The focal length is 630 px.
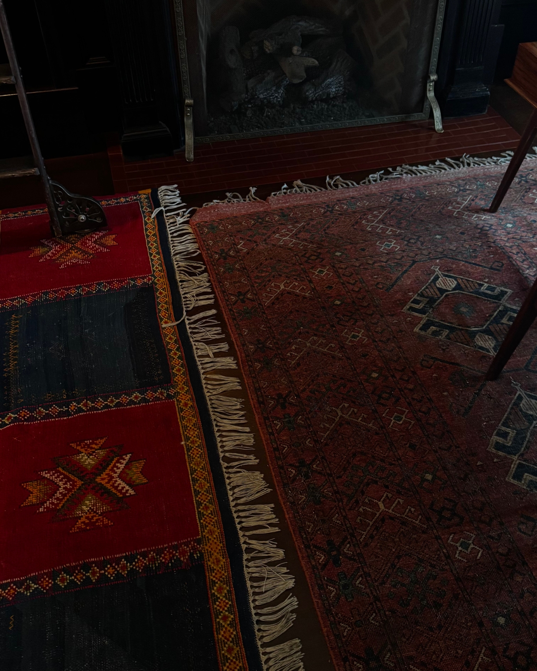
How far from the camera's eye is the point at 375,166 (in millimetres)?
3096

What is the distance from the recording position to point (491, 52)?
335 cm

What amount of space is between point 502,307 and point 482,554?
993 mm

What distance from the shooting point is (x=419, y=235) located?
2623mm

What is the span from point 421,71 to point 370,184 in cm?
83

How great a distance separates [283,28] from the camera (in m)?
3.24

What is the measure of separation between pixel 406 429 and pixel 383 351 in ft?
1.10

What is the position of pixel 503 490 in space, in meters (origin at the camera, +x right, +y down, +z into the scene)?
(0.65, 0.43, 1.74)

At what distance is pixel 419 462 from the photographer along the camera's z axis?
1.81 metres

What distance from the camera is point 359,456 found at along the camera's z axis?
1.83m

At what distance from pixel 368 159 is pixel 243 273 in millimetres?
1106

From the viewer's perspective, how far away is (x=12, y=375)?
209cm

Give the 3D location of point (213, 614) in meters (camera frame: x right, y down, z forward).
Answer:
(-0.13, 0.68, 1.53)

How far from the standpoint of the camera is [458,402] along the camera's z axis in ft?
6.45

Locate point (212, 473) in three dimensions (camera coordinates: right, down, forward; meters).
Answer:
(-0.16, 0.40, 1.81)

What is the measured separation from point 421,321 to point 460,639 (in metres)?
1.09

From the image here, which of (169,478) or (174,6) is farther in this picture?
(174,6)

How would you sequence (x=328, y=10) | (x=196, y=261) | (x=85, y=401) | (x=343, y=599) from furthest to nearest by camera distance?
(x=328, y=10) > (x=196, y=261) > (x=85, y=401) > (x=343, y=599)

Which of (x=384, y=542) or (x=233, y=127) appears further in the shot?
(x=233, y=127)

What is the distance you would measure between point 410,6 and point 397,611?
2.82 meters

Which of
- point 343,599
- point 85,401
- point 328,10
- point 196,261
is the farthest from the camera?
point 328,10

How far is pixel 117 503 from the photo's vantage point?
1738 millimetres
